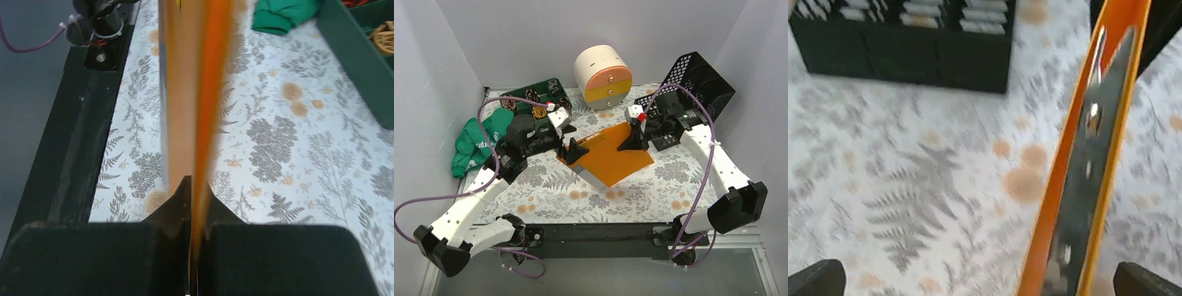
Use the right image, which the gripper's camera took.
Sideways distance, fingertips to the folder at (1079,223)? right by 1.1 inches
